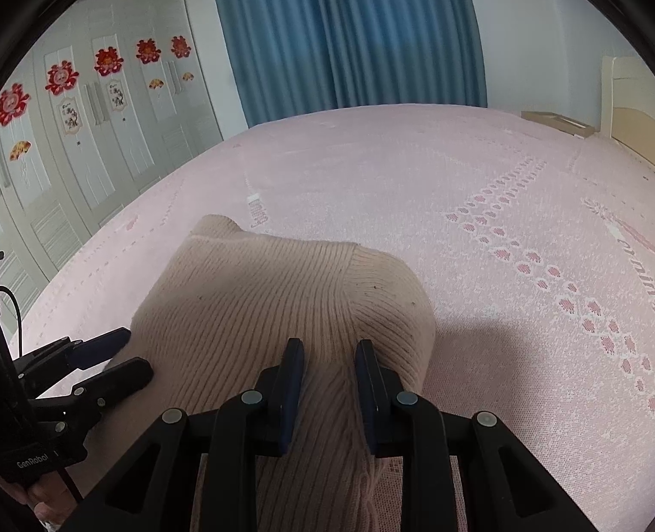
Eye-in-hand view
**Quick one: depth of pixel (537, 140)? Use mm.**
497 mm

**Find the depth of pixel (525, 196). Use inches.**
10.7 in

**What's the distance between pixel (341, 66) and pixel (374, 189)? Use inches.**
67.4 in

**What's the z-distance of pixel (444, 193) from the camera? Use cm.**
30.1 cm

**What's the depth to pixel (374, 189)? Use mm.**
339 mm

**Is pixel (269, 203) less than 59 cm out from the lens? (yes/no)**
Yes

